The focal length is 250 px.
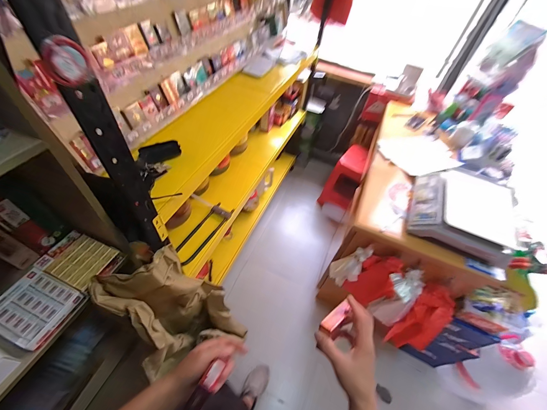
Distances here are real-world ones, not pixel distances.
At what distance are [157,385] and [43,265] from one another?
490 mm

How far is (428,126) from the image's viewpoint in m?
1.398

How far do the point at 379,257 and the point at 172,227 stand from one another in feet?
2.936

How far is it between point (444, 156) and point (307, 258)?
1131 millimetres

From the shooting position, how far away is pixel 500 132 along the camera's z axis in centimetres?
138.8

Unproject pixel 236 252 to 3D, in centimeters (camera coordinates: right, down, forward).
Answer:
(-24.4, 31.2, 160.4)

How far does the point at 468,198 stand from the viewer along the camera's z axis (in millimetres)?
921

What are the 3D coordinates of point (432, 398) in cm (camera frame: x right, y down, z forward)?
(82.3, 100.3, 127.6)

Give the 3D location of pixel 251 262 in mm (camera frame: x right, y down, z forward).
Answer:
(-162, 417, 1784)

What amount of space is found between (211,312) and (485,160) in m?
1.522

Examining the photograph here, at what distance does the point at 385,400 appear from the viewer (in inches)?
49.44

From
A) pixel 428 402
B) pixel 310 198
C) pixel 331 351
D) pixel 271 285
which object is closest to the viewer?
pixel 331 351

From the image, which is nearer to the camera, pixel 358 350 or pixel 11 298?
pixel 358 350

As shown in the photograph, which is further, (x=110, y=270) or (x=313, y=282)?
(x=313, y=282)

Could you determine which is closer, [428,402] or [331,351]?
[331,351]

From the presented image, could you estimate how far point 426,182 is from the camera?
1.043 metres

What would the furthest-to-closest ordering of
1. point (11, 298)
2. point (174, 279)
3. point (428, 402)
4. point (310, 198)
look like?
point (310, 198) → point (428, 402) → point (174, 279) → point (11, 298)

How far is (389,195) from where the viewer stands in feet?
3.469

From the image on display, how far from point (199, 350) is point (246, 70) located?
1.103m

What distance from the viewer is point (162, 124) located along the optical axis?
2.619ft

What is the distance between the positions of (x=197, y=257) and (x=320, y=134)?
5.788 feet

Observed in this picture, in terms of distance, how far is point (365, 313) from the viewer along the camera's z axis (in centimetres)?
43.4

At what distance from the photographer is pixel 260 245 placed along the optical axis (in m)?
1.891
